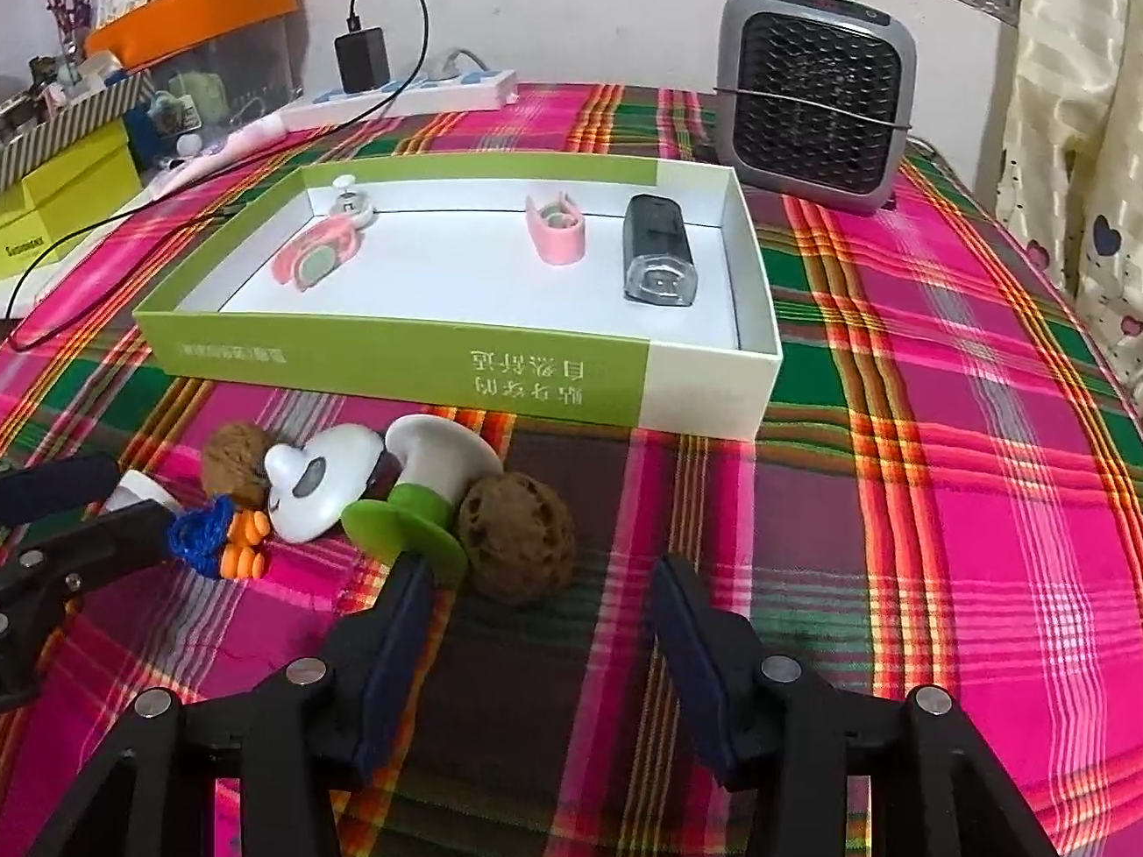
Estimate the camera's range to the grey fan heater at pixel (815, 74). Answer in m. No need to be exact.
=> Around 0.22 m.
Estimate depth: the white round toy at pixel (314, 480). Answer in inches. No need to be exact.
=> 5 in from the camera.
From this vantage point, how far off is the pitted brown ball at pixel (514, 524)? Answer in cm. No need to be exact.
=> Around 12 cm.
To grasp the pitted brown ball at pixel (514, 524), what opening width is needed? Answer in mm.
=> Close to 25 mm.
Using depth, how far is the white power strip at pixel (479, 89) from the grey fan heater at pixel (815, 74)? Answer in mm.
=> ~300 mm
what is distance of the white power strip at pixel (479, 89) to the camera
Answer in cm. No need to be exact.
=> That's 41 cm.
